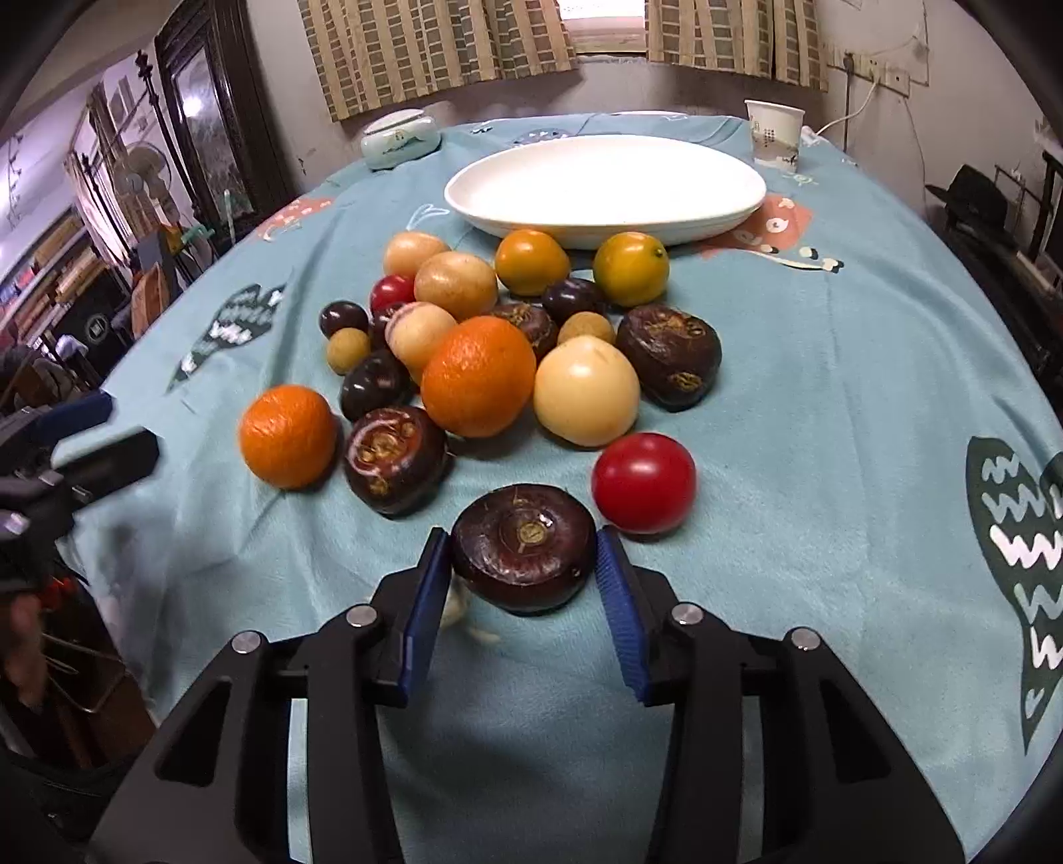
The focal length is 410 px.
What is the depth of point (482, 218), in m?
0.228
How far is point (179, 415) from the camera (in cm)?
22.3
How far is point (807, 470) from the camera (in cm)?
12.5
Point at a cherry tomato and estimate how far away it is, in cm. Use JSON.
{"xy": [643, 481], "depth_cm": 11.3}
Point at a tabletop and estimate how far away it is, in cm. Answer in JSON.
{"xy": [829, 397], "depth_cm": 14.2}
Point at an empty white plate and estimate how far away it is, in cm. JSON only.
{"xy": [604, 183], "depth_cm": 31.2}
